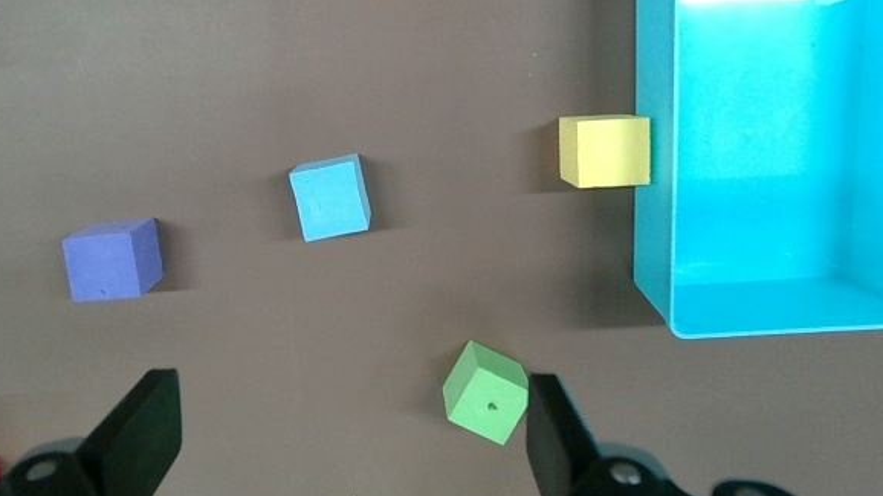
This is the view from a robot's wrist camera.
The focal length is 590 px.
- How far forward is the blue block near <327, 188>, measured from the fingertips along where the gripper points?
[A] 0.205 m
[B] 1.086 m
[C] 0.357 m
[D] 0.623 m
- C
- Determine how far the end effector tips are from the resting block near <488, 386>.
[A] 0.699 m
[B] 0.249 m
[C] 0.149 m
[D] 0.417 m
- D
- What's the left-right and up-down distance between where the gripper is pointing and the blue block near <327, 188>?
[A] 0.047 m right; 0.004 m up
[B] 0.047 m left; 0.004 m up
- B
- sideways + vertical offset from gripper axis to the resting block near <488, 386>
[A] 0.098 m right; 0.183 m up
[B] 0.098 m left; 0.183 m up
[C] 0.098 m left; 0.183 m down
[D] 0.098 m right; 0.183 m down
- D
